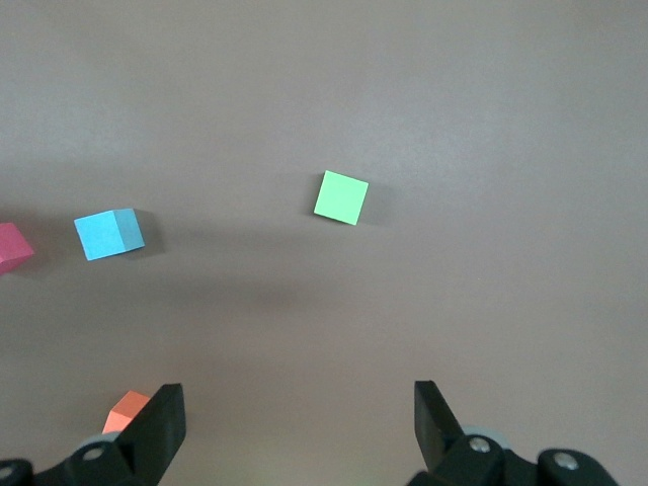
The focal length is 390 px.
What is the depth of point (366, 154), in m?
0.578
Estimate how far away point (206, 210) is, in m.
0.600
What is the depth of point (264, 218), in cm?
59.9
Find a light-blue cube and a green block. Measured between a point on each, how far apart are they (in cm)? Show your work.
Light-blue cube: pixel (110, 232), depth ≈ 54.9 cm
Green block: pixel (341, 196), depth ≈ 53.3 cm
Gap across the image ≈ 32.8 cm
Depth gap = 54.9 - 53.3 = 1.6 cm
Straight-line distance = sqrt(gap across the image^2 + depth gap^2) = sqrt(32.8^2 + 1.6^2) = 32.8 cm
